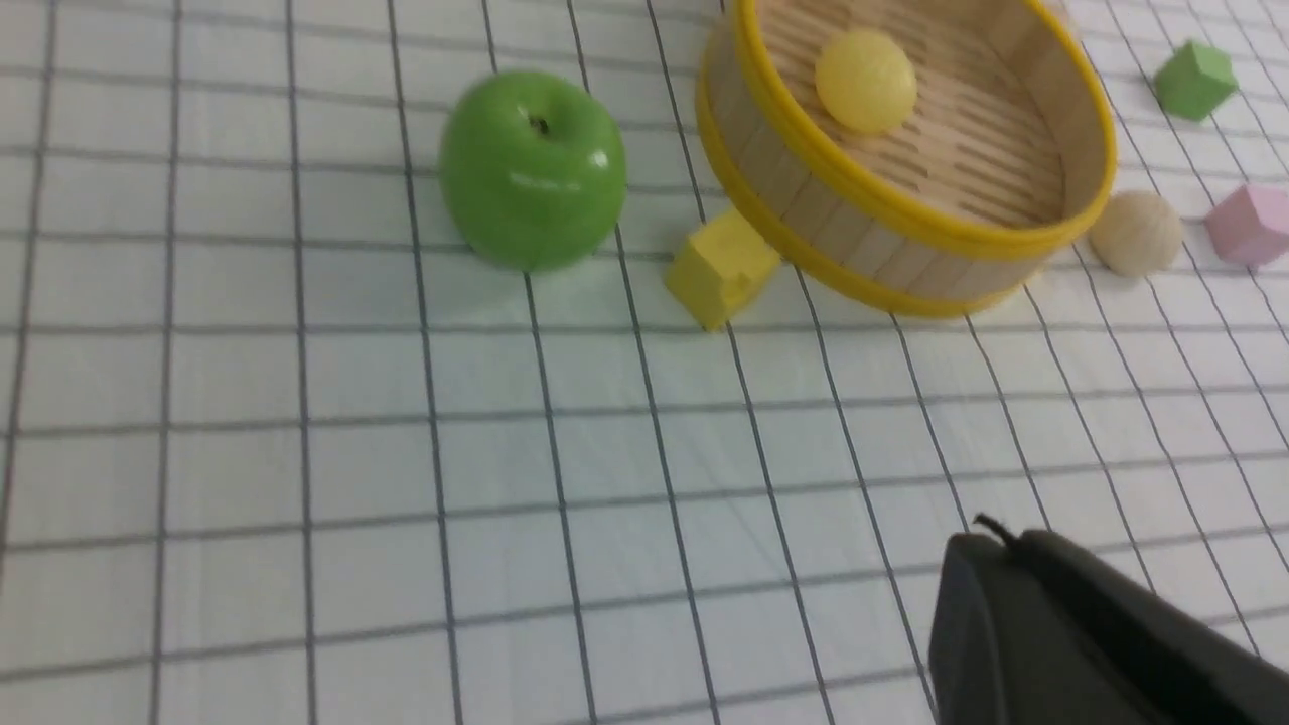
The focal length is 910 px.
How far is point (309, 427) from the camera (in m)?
0.345
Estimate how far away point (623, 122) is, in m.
0.466
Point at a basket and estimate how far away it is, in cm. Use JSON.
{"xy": [923, 212], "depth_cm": 40.6}
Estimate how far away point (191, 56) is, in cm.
40.1
